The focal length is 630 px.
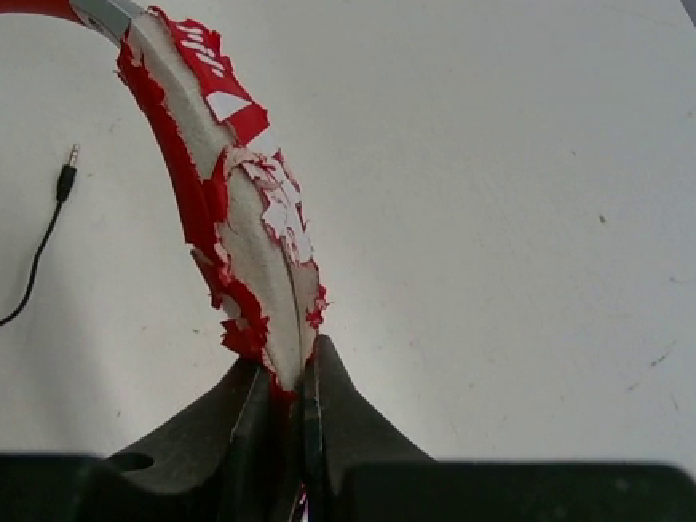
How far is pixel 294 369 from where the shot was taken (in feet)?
0.382

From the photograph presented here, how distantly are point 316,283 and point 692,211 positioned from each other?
1.626 ft

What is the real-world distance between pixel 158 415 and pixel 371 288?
151mm

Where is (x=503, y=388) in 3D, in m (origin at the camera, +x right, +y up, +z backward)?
(0.102, -0.084, -0.411)

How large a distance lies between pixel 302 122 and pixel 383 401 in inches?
7.50

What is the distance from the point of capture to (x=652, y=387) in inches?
17.92

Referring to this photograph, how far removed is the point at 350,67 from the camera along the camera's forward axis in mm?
450

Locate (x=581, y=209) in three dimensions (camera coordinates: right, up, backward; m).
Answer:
(0.178, 0.039, -0.484)

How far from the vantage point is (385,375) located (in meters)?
0.385

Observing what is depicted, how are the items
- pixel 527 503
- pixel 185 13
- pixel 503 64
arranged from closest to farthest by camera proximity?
1. pixel 527 503
2. pixel 185 13
3. pixel 503 64

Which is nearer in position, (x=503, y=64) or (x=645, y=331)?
(x=645, y=331)

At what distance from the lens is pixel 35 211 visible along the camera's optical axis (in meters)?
0.342

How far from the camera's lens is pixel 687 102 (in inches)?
22.35

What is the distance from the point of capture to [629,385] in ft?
1.471

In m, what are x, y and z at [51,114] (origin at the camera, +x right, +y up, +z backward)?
(-0.175, 0.087, -0.362)

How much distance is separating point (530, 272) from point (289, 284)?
35.9cm

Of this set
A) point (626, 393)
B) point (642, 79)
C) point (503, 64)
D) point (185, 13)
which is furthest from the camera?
point (642, 79)

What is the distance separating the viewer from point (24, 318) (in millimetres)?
322

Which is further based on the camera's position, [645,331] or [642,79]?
[642,79]

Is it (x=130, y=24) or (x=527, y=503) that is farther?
(x=130, y=24)

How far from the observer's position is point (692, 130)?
55.8 cm

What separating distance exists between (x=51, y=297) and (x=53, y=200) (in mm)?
57

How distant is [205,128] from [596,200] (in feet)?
1.427
